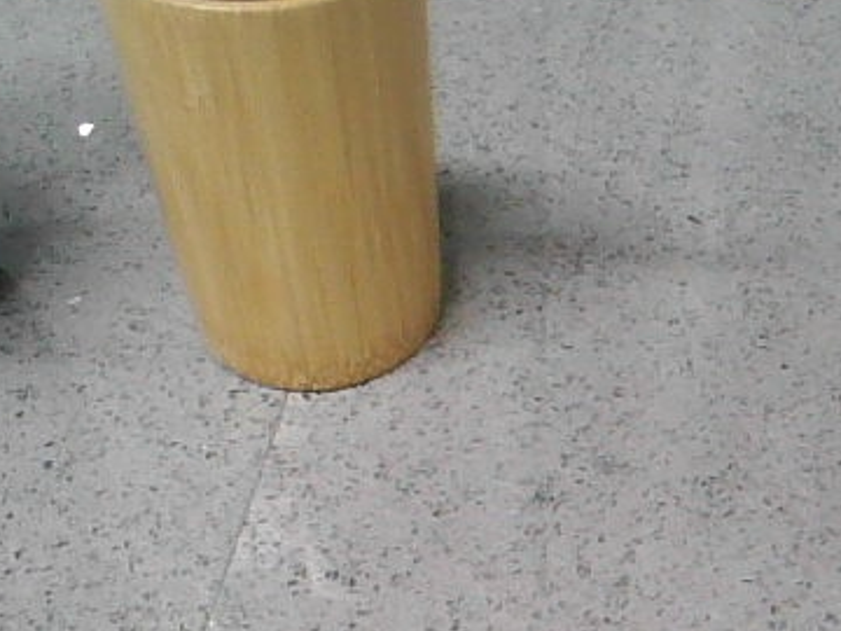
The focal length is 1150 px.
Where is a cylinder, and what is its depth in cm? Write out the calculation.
Location: (279, 150)
Endpoints: (144, 144), (433, 130)
Span in the image = √((433 − 144)² + (144 − 130)²) = 289 px
Real span ≈ 7.6 cm
Distance from the camera = focal length × real span / span in the image = 1150 × 7.6 / 289 = 30.2 cm
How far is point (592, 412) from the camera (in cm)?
35.7
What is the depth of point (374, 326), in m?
0.347
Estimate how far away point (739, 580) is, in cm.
31.9
